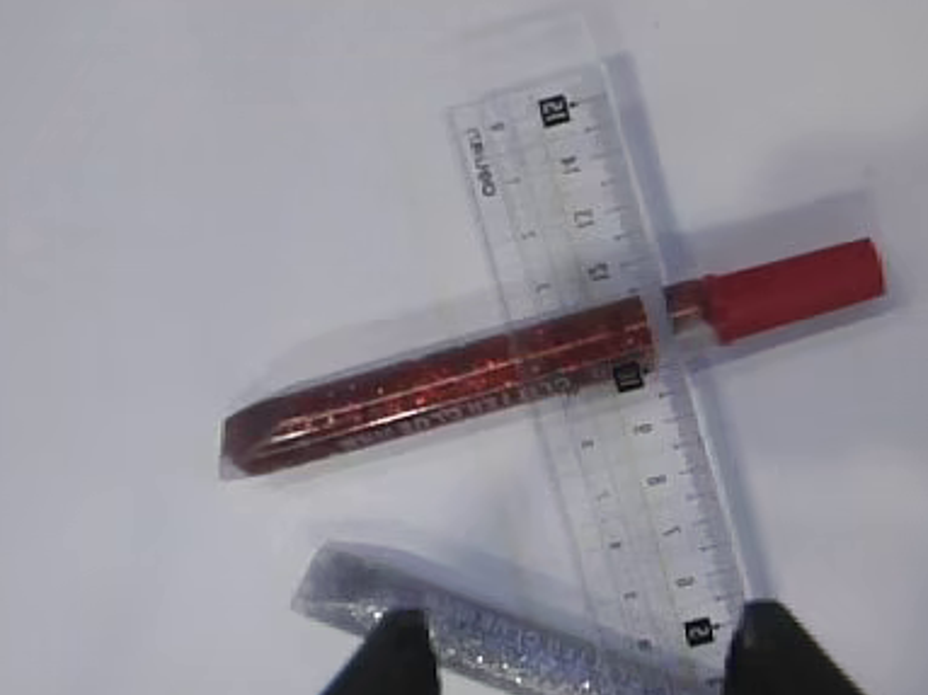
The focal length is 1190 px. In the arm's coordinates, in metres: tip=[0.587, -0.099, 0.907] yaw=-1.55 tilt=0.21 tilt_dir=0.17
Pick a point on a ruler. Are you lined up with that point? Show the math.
Ruler: pixel (541, 144)
Spot straight below the gripper: (582, 397)
Offset right in the image ≈ -0.007 m
Offset up in the image ≈ 0.048 m
Image right, in the arm's axes = (cos(yaw), sin(yaw)) = (cos(-1.55), sin(-1.55)) = (0.021, -1.000)
Image up, in the arm's axes = (-sin(yaw), cos(yaw)) = (1.000, 0.021)
Move = offset right * image right + offset up * image up = -0.007 * (0.021, -1.000) + 0.048 * (1.000, 0.021) = (0.048, 0.008) m
Target = tip + move = (0.587, -0.099) + (0.048, 0.008) = (0.635, -0.091) m
Distance to move = sqrt(0.048^2 + 0.008^2) = 0.049 m
Lined up (within 0.02 m)? 0.049 >= 0.02, so no
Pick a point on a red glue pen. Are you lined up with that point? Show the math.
Red glue pen: pixel (546, 357)
Spot straight below the gripper: (582, 397)
Offset right in the image ≈ -0.007 m
Offset up in the image ≈ 0.008 m
Image right, in the arm's axes = (cos(yaw), sin(yaw)) = (cos(-1.55), sin(-1.55)) = (0.021, -1.000)
Image up, in the arm's axes = (-sin(yaw), cos(yaw)) = (1.000, 0.021)
Move = offset right * image right + offset up * image up = -0.007 * (0.021, -1.000) + 0.008 * (1.000, 0.021) = (0.008, 0.007) m
Target = tip + move = (0.587, -0.099) + (0.008, 0.007) = (0.595, -0.092) m
Distance to move = sqrt(0.008^2 + 0.007^2) = 0.011 m
Lined up (within 0.02 m)? 0.011 < 0.02, so yes
